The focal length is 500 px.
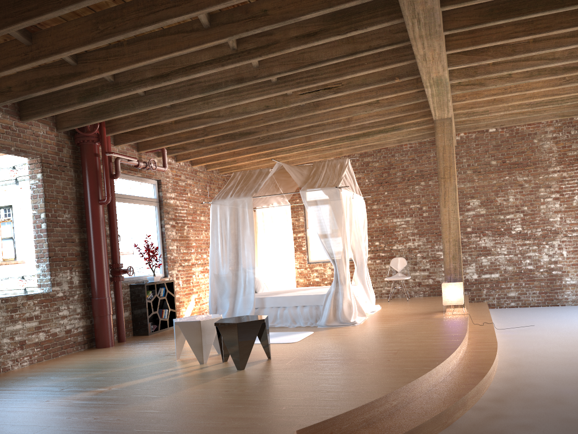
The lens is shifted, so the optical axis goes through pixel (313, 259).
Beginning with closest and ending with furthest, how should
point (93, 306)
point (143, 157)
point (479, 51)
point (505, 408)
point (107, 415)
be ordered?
1. point (107, 415)
2. point (505, 408)
3. point (479, 51)
4. point (93, 306)
5. point (143, 157)

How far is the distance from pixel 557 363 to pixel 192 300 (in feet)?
22.2

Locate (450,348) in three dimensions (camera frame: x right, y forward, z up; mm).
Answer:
(1470, 5353, -954)

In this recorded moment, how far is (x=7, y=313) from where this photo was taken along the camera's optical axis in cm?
598

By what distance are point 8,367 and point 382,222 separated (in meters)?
7.48

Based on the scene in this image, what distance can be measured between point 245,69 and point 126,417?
4.20 metres

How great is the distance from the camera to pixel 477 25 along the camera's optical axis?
5232mm

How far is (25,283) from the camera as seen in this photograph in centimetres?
2030

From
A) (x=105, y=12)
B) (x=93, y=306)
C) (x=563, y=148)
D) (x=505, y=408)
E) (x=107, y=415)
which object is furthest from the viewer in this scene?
(x=563, y=148)

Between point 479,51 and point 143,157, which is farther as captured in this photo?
point 143,157

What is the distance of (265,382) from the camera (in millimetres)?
4537

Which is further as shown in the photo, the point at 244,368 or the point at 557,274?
the point at 557,274

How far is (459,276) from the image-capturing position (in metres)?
7.98

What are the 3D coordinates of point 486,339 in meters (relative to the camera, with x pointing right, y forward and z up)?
(2.26, 6.52, -1.04)

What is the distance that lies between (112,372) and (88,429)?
2.00 m

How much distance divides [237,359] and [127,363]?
165 cm

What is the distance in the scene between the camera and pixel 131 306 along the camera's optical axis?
8148 millimetres

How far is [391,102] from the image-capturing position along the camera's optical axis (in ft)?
25.7

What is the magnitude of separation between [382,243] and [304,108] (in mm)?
4189

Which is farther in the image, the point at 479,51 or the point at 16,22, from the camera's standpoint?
the point at 479,51

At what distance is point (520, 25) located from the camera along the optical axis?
564cm

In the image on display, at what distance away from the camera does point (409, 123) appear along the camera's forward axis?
9492 mm

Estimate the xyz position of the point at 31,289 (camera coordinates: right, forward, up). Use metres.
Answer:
(-11.38, 20.11, -1.19)
